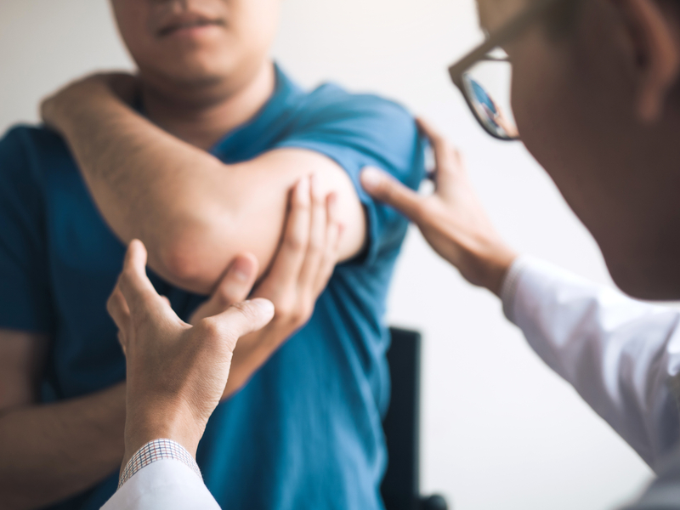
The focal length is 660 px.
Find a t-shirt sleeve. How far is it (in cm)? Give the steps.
Location: (361, 149)
Edges: (327, 86), (404, 234)
Size in the image = √((404 − 327)² + (234 − 86)²) = 167 px
Physical size ≈ 17.0 cm
Distance = focal length × physical size / size in the image = 660 × 17.0 / 167 = 67.2 cm
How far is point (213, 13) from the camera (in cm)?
62.1
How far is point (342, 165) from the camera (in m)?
0.604
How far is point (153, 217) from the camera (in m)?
0.526
